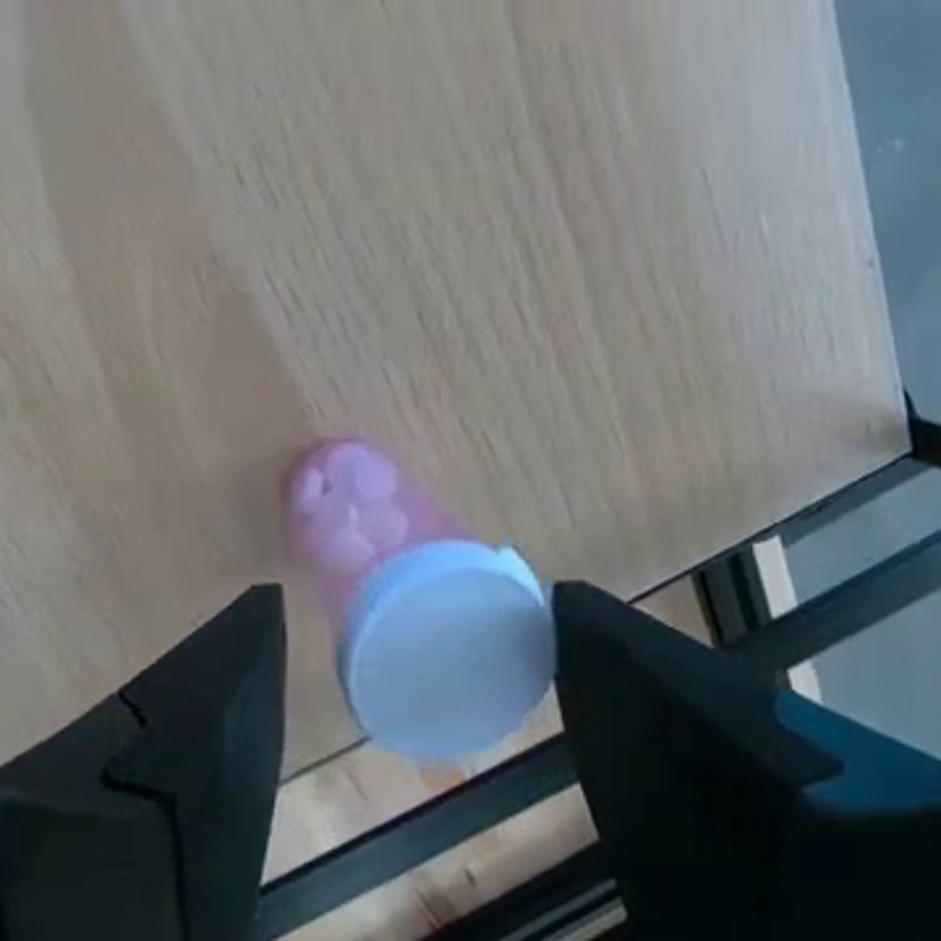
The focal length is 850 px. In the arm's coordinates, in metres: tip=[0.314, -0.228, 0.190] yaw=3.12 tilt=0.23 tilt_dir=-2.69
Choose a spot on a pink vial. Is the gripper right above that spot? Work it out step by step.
Pink vial: at (388, 589)
Going straight down, the gripper lands at: (436, 617)
Offset right in the picture ≈ -0.009 m
Offset up in the picture ≈ 0.009 m
Picture right, in the arm's axes = (cos(yaw), sin(yaw)) = (cos(3.12), sin(3.12)) = (-1.000, 0.022)
Picture up, in the arm's axes = (-sin(yaw), cos(yaw)) = (-0.022, -1.000)
Move = offset right × picture right + offset up × picture up = -0.009 × (-1.000, 0.022) + 0.009 × (-0.022, -1.000) = (0.009, -0.009) m
Target = tip + move = (0.314, -0.228) + (0.009, -0.009) = (0.323, -0.237) m
Distance to move = √(0.009² + (-0.009)²) = 0.013 m
Lined up (within 0.02 m)? 0.013 < 0.02, so yes
